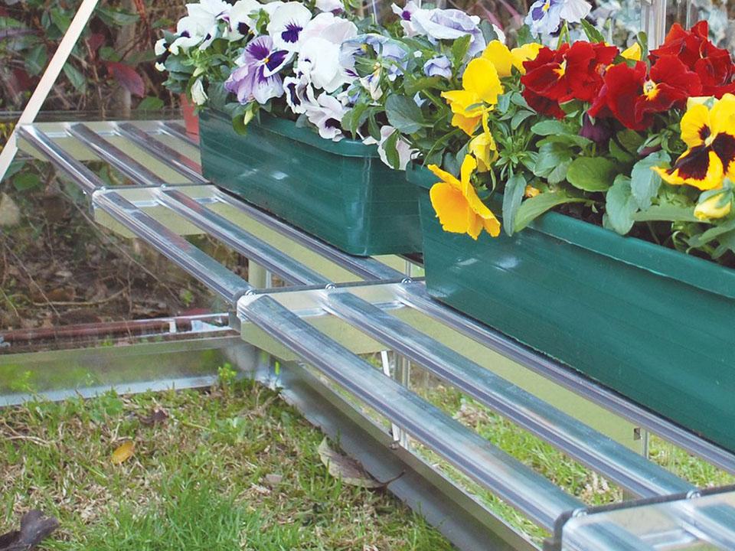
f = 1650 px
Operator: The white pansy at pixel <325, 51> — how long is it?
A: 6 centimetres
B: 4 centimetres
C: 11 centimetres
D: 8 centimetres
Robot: D
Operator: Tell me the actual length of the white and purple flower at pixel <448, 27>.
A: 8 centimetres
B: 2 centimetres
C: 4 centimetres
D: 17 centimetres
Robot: A
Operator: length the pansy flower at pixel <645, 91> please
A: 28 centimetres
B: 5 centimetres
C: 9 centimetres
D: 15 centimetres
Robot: C
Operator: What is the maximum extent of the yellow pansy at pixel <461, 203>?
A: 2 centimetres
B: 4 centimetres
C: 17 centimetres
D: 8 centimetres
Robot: D
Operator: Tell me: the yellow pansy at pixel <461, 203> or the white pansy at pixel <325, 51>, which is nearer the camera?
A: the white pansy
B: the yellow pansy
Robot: B
